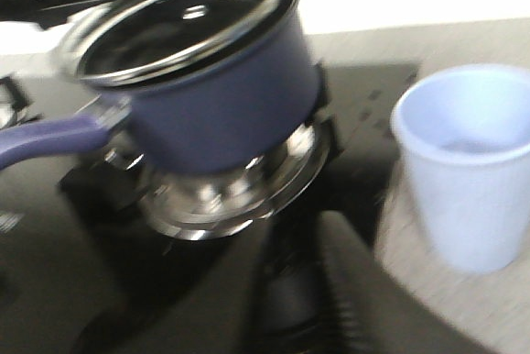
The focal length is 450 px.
If a flashlight at the long handle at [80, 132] were aimed straight at the cup, which way across the photo would its beam point, left or right?
Right.

Does the cup appear somewhere other than right of the photo's centre?
No.

Which side border of the image, left or right, has more space between it and the long handle?
Right.

